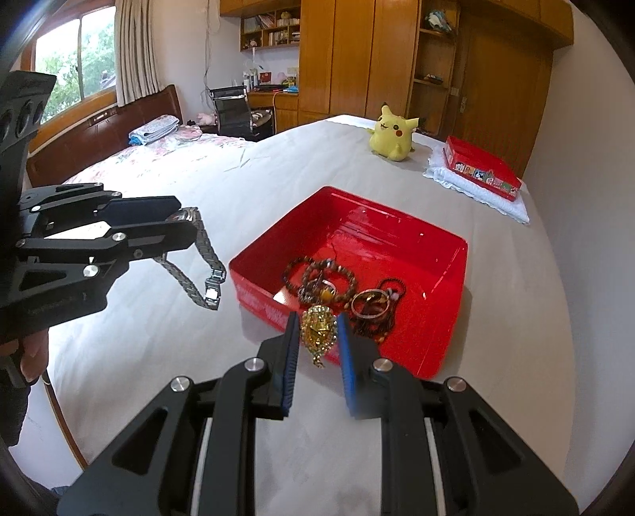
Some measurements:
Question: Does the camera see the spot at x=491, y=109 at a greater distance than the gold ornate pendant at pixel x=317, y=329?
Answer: yes

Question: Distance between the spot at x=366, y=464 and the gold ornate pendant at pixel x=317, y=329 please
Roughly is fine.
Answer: Best guess: 18 centimeters.

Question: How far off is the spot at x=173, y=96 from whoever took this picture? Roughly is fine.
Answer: Its depth is about 185 centimeters.

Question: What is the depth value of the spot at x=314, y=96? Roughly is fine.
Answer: Estimated at 202 centimeters.

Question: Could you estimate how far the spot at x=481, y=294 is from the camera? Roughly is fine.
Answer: 33 centimeters, roughly.

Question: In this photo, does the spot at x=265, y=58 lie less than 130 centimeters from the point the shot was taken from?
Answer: no

